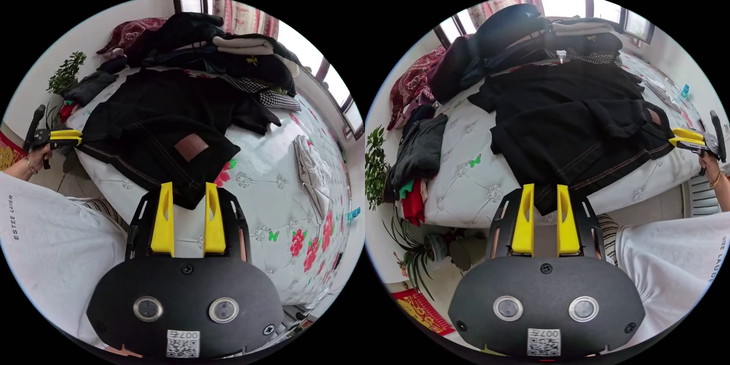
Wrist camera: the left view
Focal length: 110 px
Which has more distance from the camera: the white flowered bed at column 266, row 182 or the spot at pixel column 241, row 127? spot at pixel column 241, row 127
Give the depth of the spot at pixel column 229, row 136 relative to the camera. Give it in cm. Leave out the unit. 25.5
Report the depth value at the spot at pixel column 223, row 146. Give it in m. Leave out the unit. 0.206
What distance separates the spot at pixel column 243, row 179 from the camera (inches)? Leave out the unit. 8.9
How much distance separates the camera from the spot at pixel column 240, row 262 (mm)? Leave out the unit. 44
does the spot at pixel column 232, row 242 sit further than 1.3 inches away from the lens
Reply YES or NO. YES
